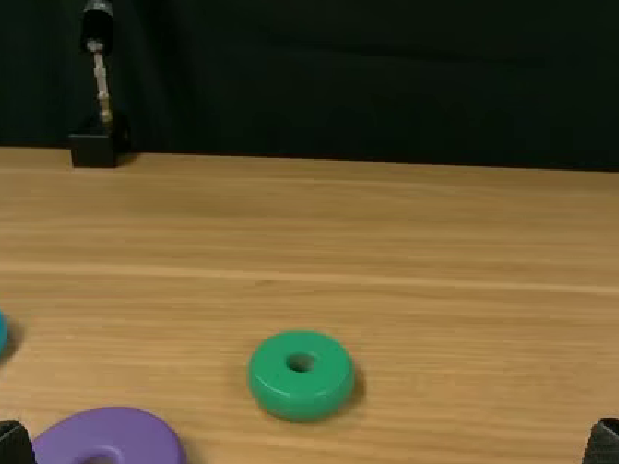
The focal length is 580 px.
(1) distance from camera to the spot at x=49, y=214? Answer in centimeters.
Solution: I'd estimate 49.6 centimeters.
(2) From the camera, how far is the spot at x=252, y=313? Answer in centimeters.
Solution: Its depth is about 38.2 centimeters.
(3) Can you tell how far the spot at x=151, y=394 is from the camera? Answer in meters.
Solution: Roughly 0.313 meters from the viewpoint.
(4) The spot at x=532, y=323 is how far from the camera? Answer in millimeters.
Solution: The camera is 382 millimeters from the spot at x=532, y=323.
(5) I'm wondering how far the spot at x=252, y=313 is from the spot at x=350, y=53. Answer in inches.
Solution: Just about 16.2 inches.
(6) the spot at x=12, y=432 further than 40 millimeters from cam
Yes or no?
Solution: yes
